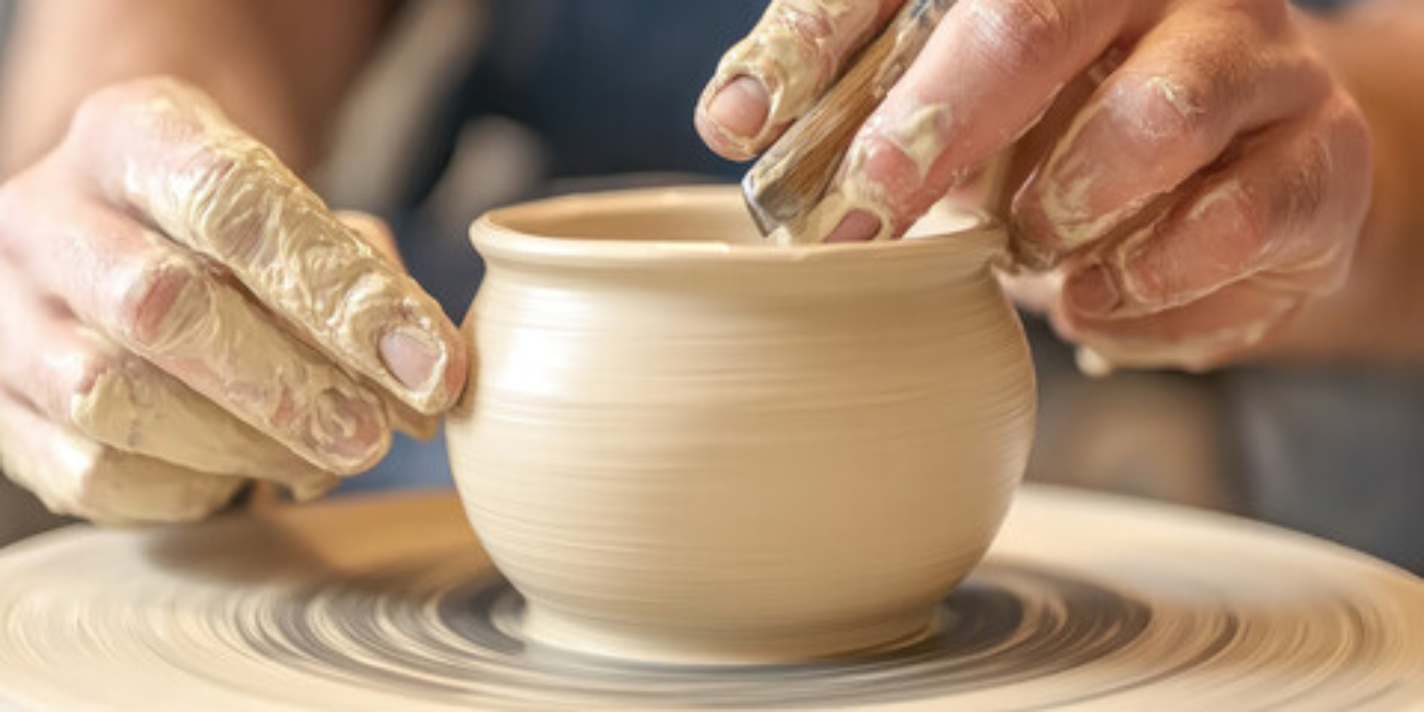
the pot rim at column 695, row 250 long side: 0.100m
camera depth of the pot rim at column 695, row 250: 0.527m
